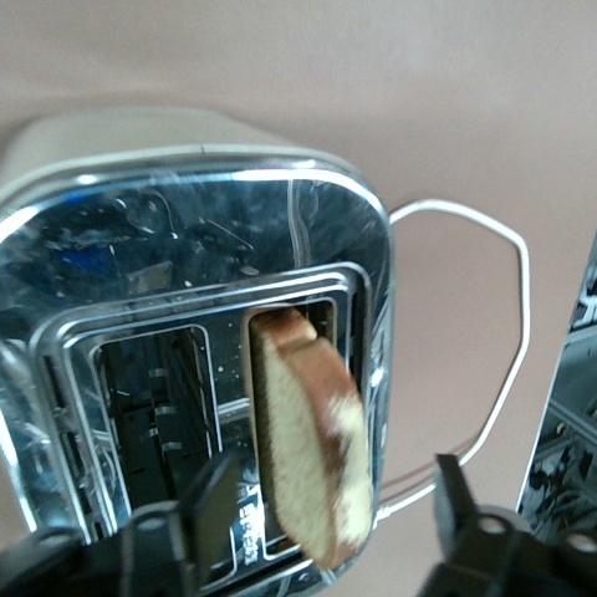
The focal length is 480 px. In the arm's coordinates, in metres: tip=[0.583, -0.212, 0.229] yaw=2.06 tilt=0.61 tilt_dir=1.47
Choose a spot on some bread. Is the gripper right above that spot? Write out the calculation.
Bread: at (311, 434)
Where the gripper would land: (323, 453)
Error right in the picture ≈ -0.002 m
Error up in the picture ≈ 0.005 m
Picture right, in the arm's axes = (cos(yaw), sin(yaw)) = (cos(2.06), sin(2.06)) = (-0.470, 0.883)
Picture up, in the arm's axes = (-sin(yaw), cos(yaw)) = (-0.883, -0.470)
Move = error right × picture right + error up × picture up = -0.002 × (-0.470, 0.883) + 0.005 × (-0.883, -0.470) = (-0.003, -0.004) m
Goal = tip + move = (0.583, -0.212) + (-0.003, -0.004) = (0.580, -0.216) m
Distance to move = √((-0.003)² + (-0.004)²) = 0.005 m
Lined up (within 0.02 m)? 0.005 < 0.02, so yes
